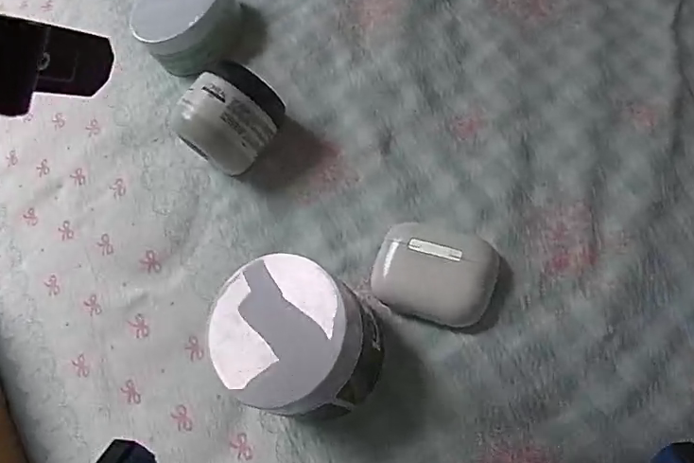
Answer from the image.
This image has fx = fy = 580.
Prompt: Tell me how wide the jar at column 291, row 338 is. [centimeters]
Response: Looks like 8 centimetres.

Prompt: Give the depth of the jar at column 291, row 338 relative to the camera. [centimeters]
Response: It's about 24 centimetres away.

